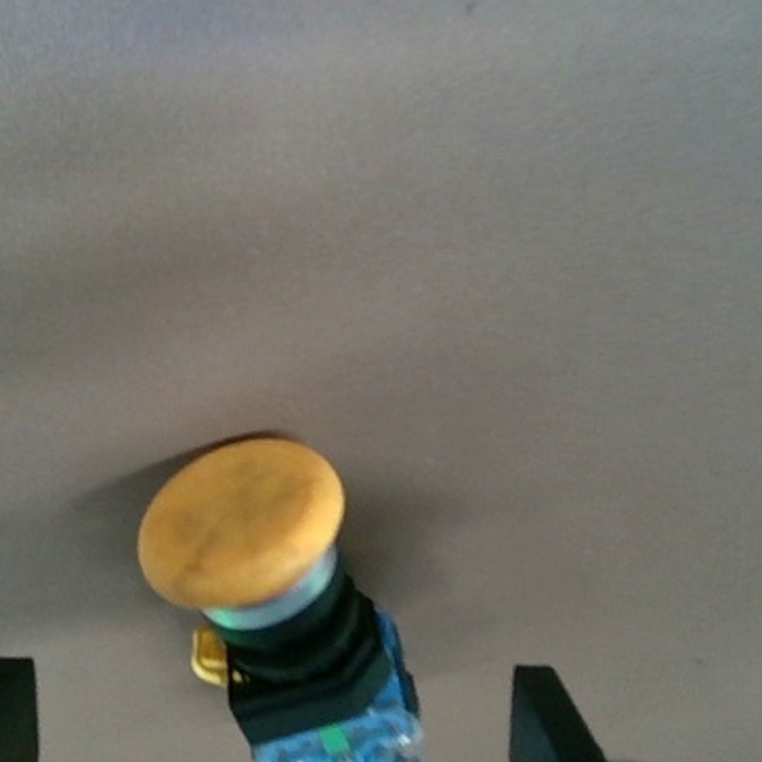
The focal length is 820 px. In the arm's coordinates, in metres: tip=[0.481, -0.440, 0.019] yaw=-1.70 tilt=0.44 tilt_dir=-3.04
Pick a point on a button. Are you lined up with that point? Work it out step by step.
Button: pixel (278, 624)
Going straight down, the gripper lands at: (274, 710)
Gap right in the image ≈ 0.002 m
Gap up in the image ≈ 0.025 m
Image right, in the arm's axes = (cos(yaw), sin(yaw)) = (cos(-1.70), sin(-1.70)) = (-0.129, -0.992)
Image up, in the arm's axes = (-sin(yaw), cos(yaw)) = (0.992, -0.129)
Move = gap right × image right + gap up × image up = 0.002 × (-0.129, -0.992) + 0.025 × (0.992, -0.129) = (0.025, -0.005) m
New position = tip + move = (0.481, -0.440) + (0.025, -0.005) = (0.506, -0.445) m
Distance to move = √(0.025² + (-0.005)²) = 0.025 m
Lined up (within 0.02 m)? 0.025 ≥ 0.02, so no
